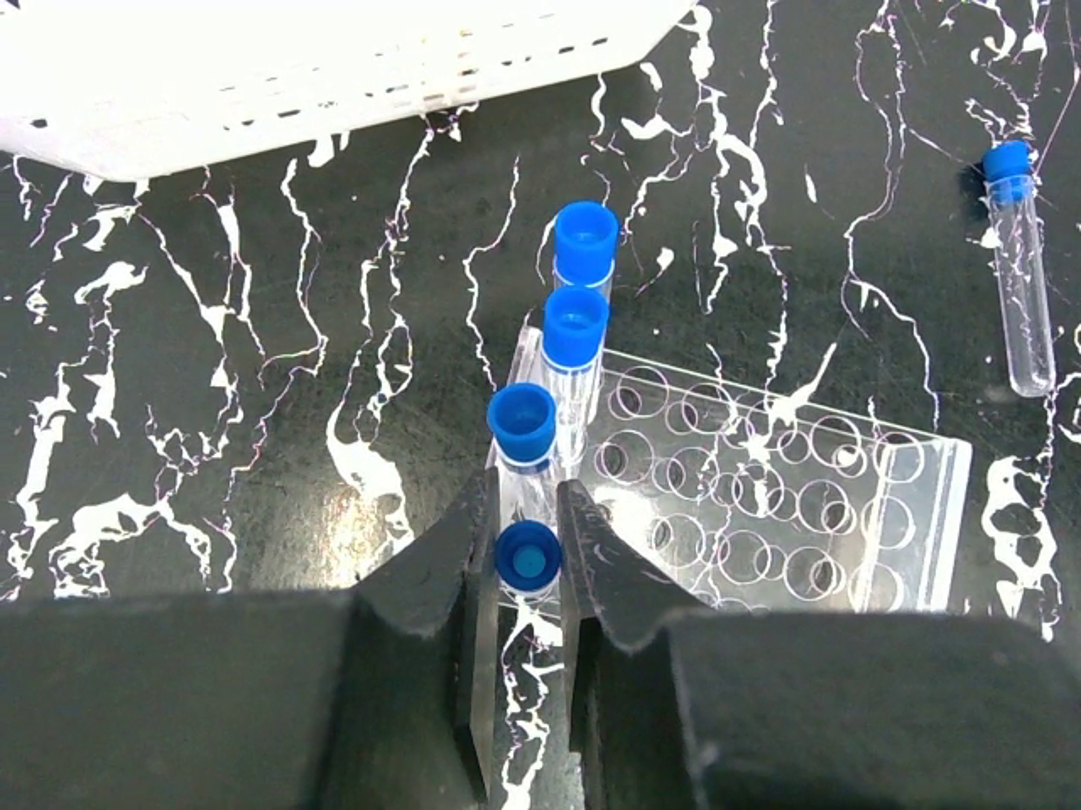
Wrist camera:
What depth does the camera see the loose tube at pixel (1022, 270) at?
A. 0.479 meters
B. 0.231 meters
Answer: B
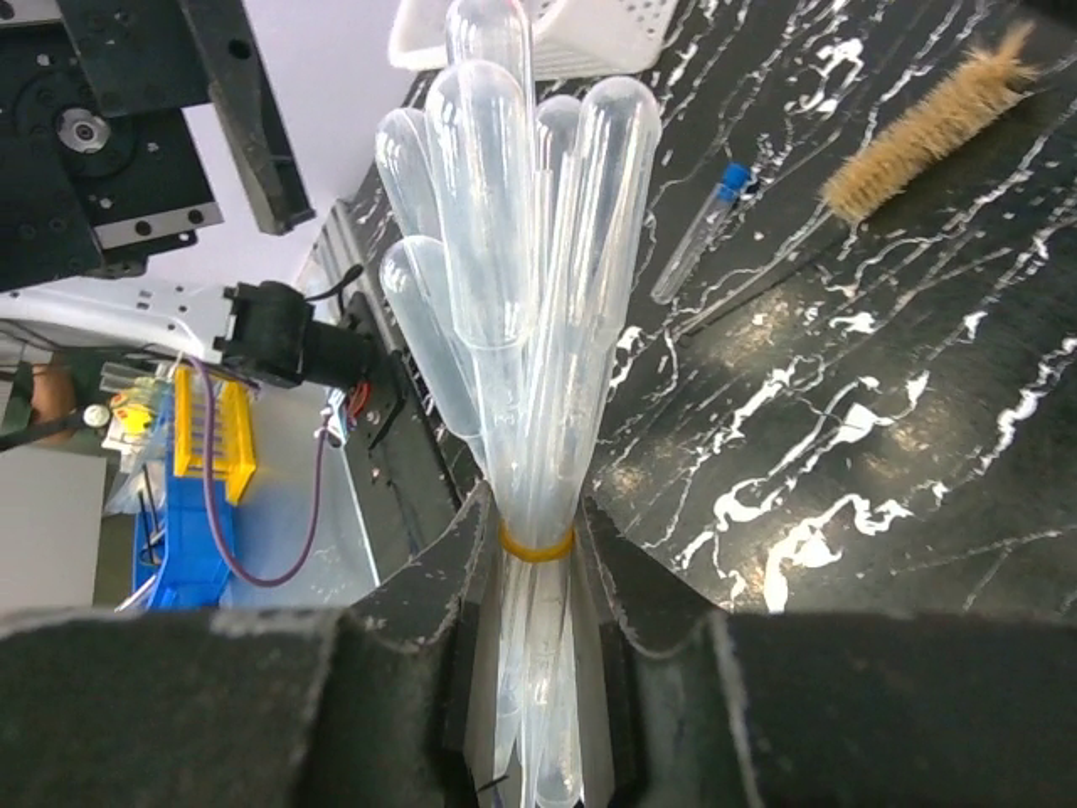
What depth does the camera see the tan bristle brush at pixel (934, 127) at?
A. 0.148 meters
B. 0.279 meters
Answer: B
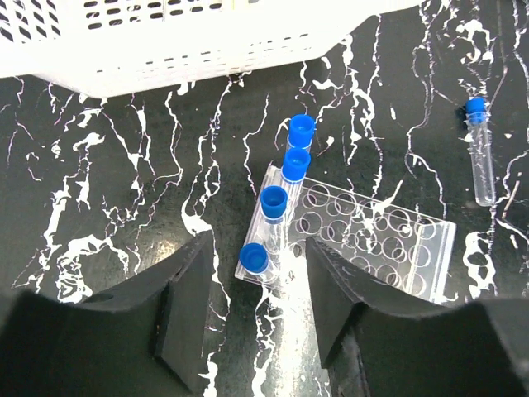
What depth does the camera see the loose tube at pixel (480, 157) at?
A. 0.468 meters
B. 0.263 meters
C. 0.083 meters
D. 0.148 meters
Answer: B
